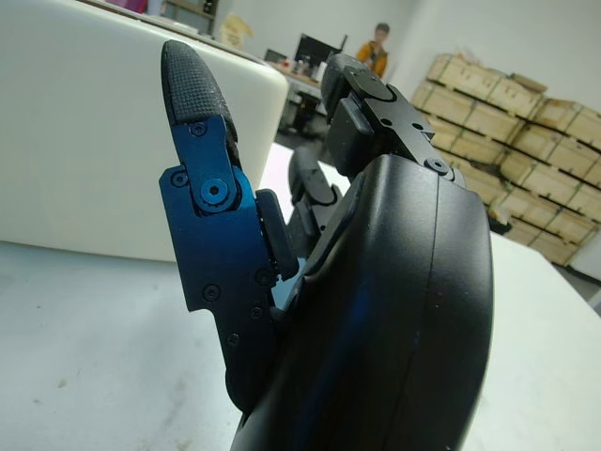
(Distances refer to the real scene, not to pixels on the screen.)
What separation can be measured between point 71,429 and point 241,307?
5.26 inches

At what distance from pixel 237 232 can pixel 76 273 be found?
0.190 metres

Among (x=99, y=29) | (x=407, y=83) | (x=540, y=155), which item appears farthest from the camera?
(x=407, y=83)

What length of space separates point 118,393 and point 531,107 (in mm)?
3831

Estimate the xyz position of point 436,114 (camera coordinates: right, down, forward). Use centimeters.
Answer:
(158.8, -115.3, 305.6)

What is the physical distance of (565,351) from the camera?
33.8cm

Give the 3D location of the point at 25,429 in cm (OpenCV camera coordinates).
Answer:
(-12.1, 9.6, 12.2)

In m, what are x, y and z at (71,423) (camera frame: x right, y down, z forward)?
(-0.105, 0.097, 0.131)

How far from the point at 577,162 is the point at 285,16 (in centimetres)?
383.7

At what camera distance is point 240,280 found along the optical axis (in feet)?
0.229

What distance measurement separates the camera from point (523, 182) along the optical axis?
275.1 centimetres

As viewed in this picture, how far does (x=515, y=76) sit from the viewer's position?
276.1 centimetres

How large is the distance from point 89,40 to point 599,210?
13.245ft

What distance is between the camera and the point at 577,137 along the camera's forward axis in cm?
245.7

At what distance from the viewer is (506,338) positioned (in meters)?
0.318

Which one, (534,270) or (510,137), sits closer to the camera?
(534,270)

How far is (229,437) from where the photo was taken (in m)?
0.150

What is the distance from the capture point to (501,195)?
9.459 ft

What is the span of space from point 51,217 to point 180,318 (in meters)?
0.109

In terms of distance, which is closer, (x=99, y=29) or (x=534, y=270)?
(x=99, y=29)

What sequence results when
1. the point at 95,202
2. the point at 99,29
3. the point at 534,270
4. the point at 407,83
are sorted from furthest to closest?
the point at 407,83 → the point at 534,270 → the point at 95,202 → the point at 99,29

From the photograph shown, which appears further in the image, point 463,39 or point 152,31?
point 463,39

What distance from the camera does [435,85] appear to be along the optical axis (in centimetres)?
296.1
